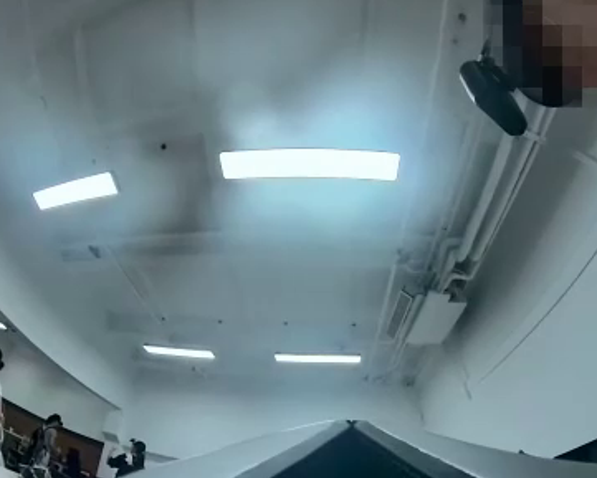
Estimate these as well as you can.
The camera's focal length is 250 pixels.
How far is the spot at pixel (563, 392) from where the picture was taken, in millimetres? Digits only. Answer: 914
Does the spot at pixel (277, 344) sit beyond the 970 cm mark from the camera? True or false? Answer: False.
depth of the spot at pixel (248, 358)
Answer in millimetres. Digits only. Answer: 4392
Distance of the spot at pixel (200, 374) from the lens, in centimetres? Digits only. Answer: 444.4
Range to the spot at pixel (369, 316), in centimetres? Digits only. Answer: 343.0
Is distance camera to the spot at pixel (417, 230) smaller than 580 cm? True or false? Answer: True.
